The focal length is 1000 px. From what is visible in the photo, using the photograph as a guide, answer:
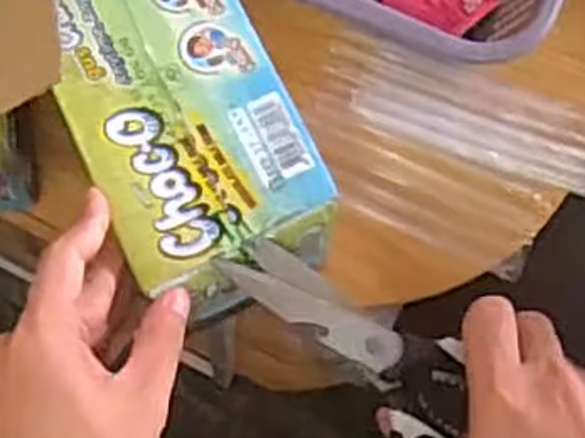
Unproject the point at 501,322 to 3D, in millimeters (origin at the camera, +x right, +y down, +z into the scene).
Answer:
(87, 43, 422)

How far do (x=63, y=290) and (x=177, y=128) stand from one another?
102 millimetres

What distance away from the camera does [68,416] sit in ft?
1.291

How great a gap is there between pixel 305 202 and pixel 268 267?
0.115 feet

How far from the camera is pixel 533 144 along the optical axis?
0.625m

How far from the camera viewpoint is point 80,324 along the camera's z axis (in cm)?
43.5

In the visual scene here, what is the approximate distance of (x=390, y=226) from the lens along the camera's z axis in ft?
2.033

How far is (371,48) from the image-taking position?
0.656 m

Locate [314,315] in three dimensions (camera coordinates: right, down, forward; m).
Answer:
(0.010, 0.044, 0.458)

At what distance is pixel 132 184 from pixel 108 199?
1.3cm

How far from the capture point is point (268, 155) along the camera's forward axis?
476mm

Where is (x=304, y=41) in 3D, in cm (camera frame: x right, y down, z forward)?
(0.8, -12.0, 66.5)

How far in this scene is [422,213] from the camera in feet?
2.038

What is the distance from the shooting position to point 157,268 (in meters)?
0.460

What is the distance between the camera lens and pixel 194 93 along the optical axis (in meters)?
0.483

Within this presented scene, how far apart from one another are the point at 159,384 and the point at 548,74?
36.4 centimetres

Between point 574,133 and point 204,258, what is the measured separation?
289 millimetres

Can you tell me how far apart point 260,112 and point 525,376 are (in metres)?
0.176
